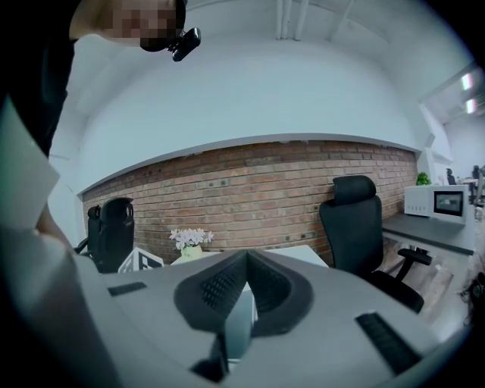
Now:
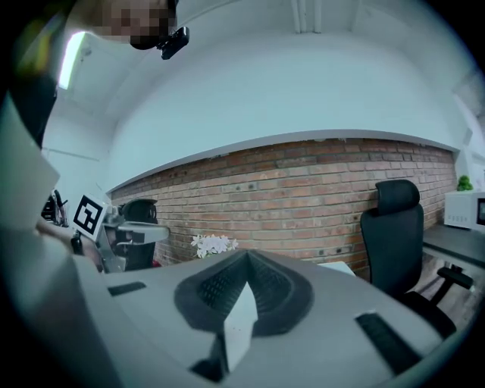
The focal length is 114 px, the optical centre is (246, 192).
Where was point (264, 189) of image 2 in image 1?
[234, 184]
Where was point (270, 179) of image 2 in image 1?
[240, 176]
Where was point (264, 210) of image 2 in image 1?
[235, 203]
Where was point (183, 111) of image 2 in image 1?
[158, 108]
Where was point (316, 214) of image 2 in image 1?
[280, 205]
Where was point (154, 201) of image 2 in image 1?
[131, 200]
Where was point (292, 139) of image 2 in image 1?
[259, 140]
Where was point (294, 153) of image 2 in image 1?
[261, 153]
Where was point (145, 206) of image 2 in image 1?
[122, 205]
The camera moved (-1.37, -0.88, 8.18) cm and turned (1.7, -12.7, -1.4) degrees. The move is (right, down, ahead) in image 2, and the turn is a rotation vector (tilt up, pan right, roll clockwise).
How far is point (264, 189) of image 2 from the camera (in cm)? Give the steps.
In image 1: (234, 184)
Lens distortion: small
Without the rotation = (234, 184) rotated by (-1.7, 12.7, 1.4) degrees = (260, 187)
Disparity in x = 260 − 264 = -4 px, too small to triangulate
Depth by eye ≈ 67.1 cm
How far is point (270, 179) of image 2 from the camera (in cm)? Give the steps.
In image 1: (240, 176)
Lens distortion: small
Without the rotation = (240, 176) rotated by (-1.7, 12.7, 1.4) degrees = (266, 179)
Disparity in x = 266 − 270 = -4 px, too small to triangulate
Depth by eye ≈ 66.4 cm
